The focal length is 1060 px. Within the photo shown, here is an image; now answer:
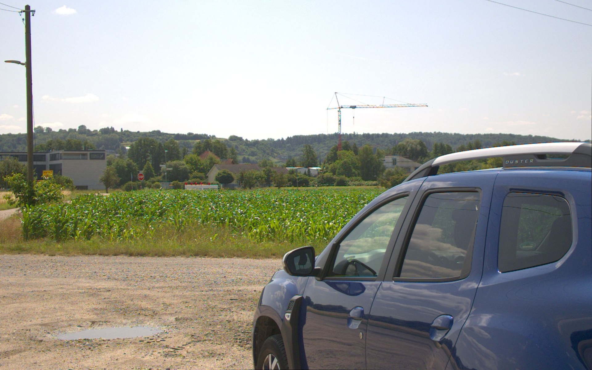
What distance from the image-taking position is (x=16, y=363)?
9.21m

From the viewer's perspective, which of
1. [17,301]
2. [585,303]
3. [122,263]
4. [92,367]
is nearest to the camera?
[585,303]

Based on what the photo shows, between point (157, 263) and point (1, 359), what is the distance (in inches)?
381

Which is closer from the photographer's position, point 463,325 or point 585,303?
point 585,303

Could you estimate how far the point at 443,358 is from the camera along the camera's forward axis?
4.13 metres

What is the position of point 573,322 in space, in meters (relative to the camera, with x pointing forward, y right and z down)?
(3.39, 0.89, 0.45)

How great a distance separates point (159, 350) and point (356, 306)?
17.0ft

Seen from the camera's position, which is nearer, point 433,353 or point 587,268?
point 587,268

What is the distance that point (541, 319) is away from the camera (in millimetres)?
3527

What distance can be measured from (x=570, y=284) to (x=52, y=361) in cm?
669

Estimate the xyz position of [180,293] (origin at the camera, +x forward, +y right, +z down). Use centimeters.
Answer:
(1448, -155, 153)

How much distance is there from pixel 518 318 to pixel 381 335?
101cm

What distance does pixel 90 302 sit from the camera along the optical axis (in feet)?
44.4

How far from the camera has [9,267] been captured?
18.8 m

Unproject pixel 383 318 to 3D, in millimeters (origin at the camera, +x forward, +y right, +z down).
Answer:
(4719, 399, 610)

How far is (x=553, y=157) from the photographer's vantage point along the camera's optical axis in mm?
4003

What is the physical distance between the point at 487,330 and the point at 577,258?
625mm

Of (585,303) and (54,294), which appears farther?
(54,294)

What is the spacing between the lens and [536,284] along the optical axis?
3693mm

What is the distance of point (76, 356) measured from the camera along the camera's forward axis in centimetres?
953

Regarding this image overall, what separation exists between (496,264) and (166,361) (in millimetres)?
5779

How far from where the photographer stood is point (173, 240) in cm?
2310

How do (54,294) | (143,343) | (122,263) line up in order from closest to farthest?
(143,343) → (54,294) → (122,263)
